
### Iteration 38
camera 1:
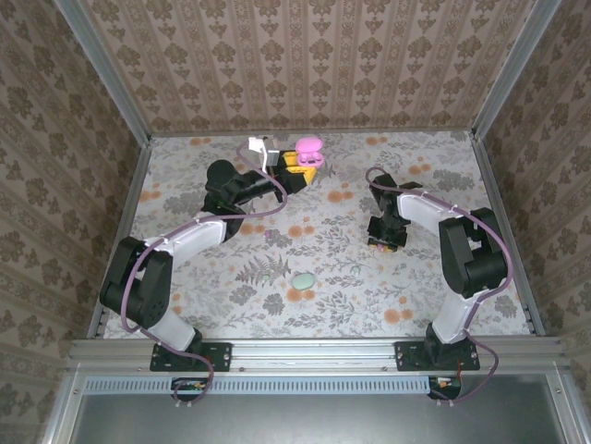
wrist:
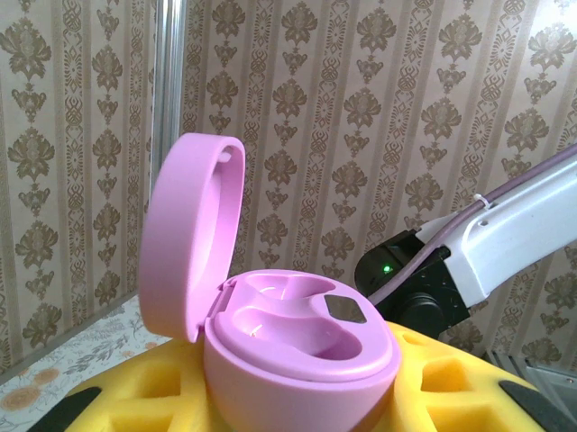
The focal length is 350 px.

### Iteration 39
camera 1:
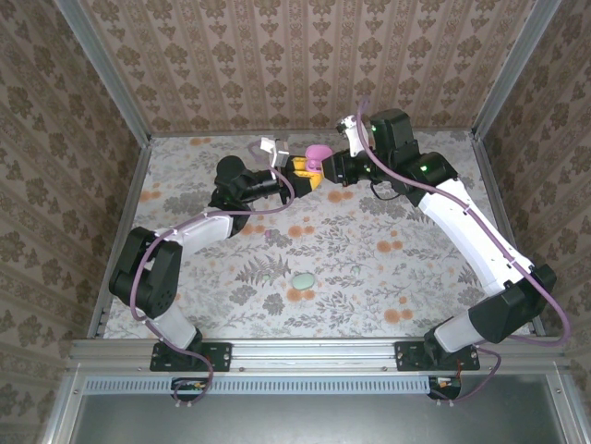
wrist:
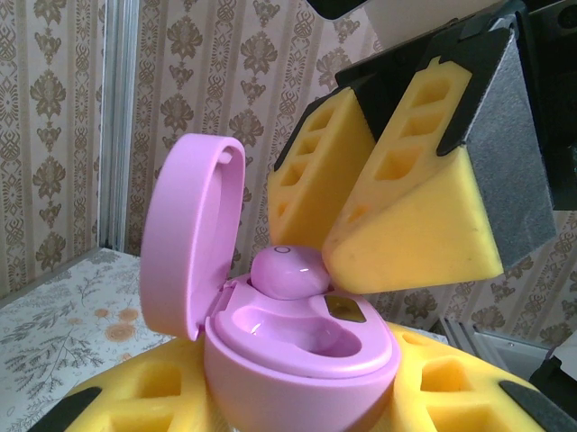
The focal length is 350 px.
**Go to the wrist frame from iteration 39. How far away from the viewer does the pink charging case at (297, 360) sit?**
about 0.055 m

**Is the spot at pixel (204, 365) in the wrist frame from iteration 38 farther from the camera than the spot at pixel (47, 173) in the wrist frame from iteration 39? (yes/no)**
no

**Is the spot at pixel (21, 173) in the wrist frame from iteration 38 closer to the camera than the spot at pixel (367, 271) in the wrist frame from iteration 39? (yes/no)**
no

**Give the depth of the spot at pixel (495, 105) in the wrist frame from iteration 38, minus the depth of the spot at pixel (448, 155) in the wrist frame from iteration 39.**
0.528 m

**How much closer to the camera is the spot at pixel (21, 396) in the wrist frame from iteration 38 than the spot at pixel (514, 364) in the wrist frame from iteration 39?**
0.193 m

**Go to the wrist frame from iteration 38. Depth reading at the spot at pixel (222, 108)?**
about 0.718 m

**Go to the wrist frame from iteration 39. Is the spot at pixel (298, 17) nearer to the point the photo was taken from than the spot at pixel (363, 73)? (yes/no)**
no

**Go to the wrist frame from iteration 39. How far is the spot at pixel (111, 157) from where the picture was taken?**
about 0.703 m

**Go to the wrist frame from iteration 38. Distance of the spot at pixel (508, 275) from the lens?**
about 0.266 m

